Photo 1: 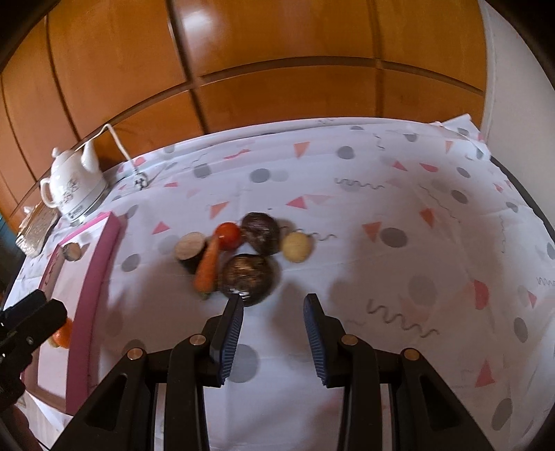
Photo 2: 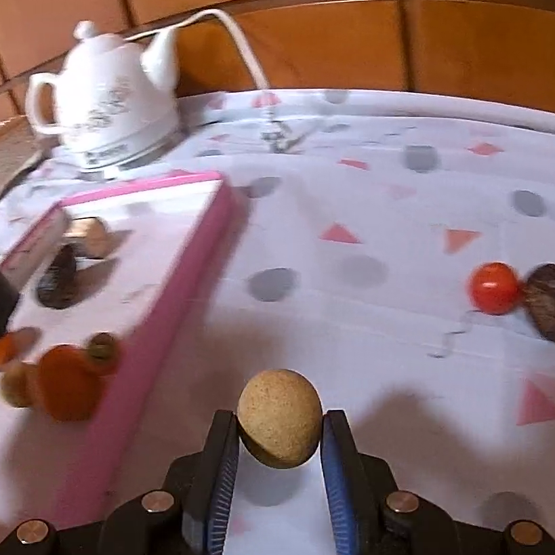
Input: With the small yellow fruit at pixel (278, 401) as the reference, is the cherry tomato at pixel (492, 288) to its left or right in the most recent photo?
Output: right
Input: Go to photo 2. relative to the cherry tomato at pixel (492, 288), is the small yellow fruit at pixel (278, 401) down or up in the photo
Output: down
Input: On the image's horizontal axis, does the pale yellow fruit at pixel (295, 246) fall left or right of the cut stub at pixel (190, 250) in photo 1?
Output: right
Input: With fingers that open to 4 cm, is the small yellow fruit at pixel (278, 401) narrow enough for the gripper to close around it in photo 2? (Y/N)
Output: Y
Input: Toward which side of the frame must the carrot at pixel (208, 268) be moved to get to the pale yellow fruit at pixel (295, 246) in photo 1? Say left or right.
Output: right
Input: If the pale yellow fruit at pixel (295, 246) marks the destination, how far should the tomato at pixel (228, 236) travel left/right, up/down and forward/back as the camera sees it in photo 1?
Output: right by 6.3 cm, down by 0.9 cm and back by 1.8 cm
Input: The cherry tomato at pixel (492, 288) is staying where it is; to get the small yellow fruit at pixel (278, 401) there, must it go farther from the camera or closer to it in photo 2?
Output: farther
